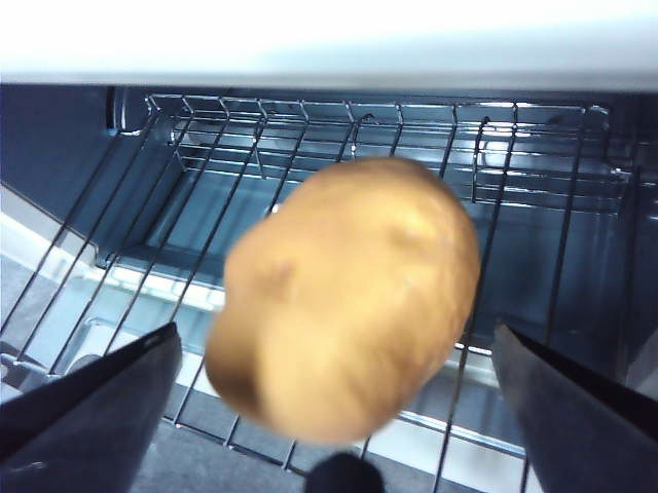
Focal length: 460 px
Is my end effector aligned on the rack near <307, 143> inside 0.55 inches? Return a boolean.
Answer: False
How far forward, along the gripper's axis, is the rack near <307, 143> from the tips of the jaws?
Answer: Approx. 6.5 inches.
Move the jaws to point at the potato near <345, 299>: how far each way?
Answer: 0.1 inches right and 1.0 inches up.
